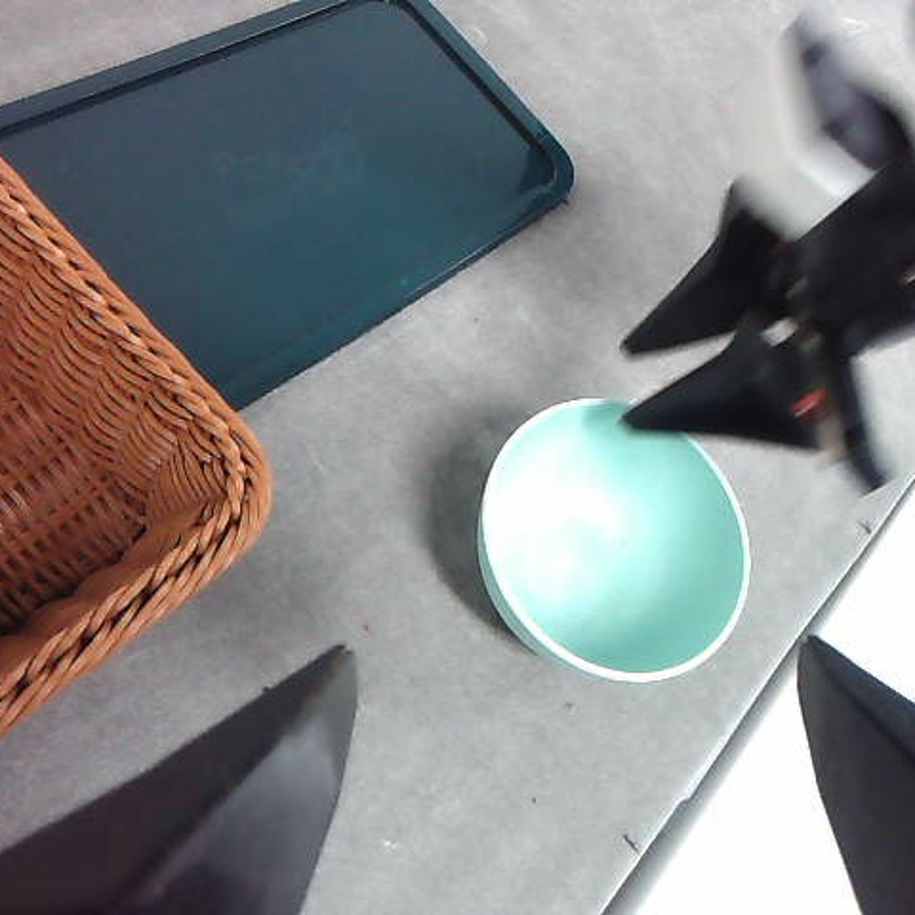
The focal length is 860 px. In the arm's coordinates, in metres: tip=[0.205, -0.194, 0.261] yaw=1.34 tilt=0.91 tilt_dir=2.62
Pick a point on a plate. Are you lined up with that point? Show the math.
Plate: at (283, 189)
Going straight down, the gripper lands at: (360, 834)
Gap right in the picture ≈ -0.073 m
Gap up in the picture ≈ 0.275 m
Picture right, in the arm's axes = (cos(yaw), sin(yaw)) = (cos(1.34), sin(1.34)) = (0.229, 0.973)
Picture up, in the arm's axes = (-sin(yaw), cos(yaw)) = (-0.973, 0.229)
Move = gap right × picture right + gap up × picture up = -0.073 × (0.229, 0.973) + 0.275 × (-0.973, 0.229) = (-0.284, -0.008) m
Target = tip + move = (0.205, -0.194) + (-0.284, -0.008) = (-0.079, -0.202) m
Distance to move = √((-0.284)² + (-0.008)²) = 0.284 m
Lined up (within 0.02 m)? 0.284 ≥ 0.02, so no
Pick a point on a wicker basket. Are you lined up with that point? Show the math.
Wicker basket: at (71, 479)
Going straight down, the gripper lands at: (360, 834)
Gap right in the picture ≈ -0.121 m
Gap up in the picture ≈ 0.113 m
Picture right, in the arm's axes = (cos(yaw), sin(yaw)) = (cos(1.34), sin(1.34)) = (0.229, 0.973)
Picture up, in the arm's axes = (-sin(yaw), cos(yaw)) = (-0.973, 0.229)
Move = gap right × picture right + gap up × picture up = -0.121 × (0.229, 0.973) + 0.113 × (-0.973, 0.229) = (-0.138, -0.092) m
Target = tip + move = (0.205, -0.194) + (-0.138, -0.092) = (0.067, -0.286) m
Distance to move = √((-0.138)² + (-0.092)²) = 0.166 m
Lined up (within 0.02 m)? 0.166 ≥ 0.02, so no
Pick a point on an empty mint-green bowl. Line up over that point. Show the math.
Empty mint-green bowl: at (614, 538)
Going straight down, the gripper lands at: (360, 834)
Gap right in the picture ≈ 0.102 m
Gap up in the picture ≈ 0.132 m
Picture right, in the arm's axes = (cos(yaw), sin(yaw)) = (cos(1.34), sin(1.34)) = (0.229, 0.973)
Picture up, in the arm's axes = (-sin(yaw), cos(yaw)) = (-0.973, 0.229)
Move = gap right × picture right + gap up × picture up = 0.102 × (0.229, 0.973) + 0.132 × (-0.973, 0.229) = (-0.105, 0.129) m
Target = tip + move = (0.205, -0.194) + (-0.105, 0.129) = (0.100, -0.065) m
Distance to move = √((-0.105)² + 0.129²) = 0.166 m
Already lined up (within 0.02 m)? 0.166 ≥ 0.02, so no
